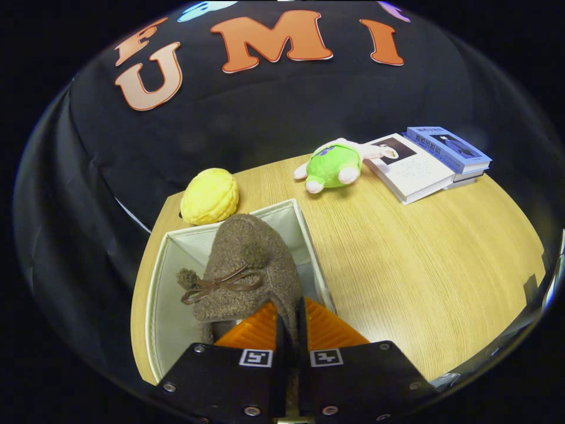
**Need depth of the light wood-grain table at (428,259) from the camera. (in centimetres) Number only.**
27.0

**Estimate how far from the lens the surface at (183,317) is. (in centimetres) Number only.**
19.5

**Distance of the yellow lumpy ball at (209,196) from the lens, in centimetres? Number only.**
41.7

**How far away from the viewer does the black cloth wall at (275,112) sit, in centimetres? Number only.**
57.5

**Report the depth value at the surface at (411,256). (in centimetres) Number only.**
28.7

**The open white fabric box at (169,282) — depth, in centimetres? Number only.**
20.8

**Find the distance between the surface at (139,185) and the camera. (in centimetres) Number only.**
70.4

